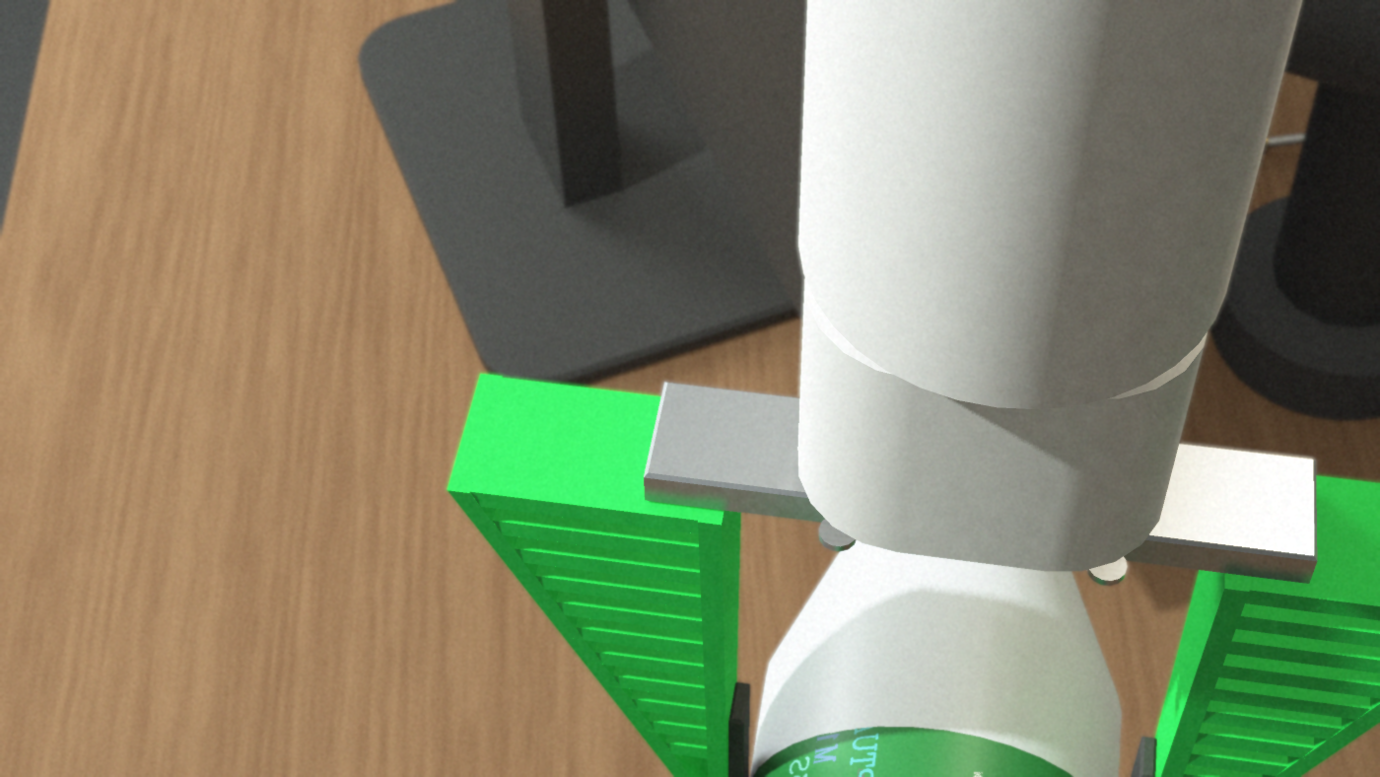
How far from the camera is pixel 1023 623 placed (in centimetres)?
35.9

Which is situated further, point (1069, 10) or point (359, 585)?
point (359, 585)

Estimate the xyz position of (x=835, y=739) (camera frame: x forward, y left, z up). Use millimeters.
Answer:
(349, -22, -54)

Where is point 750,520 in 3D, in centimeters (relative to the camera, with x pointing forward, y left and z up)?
(82.4, -2.2, -4.8)

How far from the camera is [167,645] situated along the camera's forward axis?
2.621 ft

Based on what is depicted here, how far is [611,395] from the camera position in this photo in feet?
1.016

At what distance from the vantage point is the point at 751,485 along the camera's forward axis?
292mm

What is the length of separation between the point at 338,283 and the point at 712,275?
150 millimetres

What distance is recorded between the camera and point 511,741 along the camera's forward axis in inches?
30.33

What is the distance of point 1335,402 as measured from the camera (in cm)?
83.0

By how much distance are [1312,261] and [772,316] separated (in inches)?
7.97

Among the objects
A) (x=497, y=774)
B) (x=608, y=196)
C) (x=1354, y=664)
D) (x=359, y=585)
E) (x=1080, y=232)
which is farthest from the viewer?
(x=608, y=196)

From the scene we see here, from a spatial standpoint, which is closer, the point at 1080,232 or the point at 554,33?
the point at 1080,232

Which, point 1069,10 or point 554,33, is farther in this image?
point 554,33

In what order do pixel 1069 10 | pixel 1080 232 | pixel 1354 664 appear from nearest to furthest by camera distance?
pixel 1069 10
pixel 1080 232
pixel 1354 664

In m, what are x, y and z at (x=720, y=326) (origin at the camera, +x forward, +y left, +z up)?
(0.869, -0.012, 0.024)

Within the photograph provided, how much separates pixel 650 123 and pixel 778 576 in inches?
8.83

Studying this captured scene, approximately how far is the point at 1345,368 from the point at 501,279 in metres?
0.321

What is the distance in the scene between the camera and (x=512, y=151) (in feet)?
3.052

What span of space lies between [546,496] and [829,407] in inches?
1.91

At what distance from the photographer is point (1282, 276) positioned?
83.2cm

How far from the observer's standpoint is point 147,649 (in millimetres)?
798

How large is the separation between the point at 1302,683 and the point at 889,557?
3.37 inches
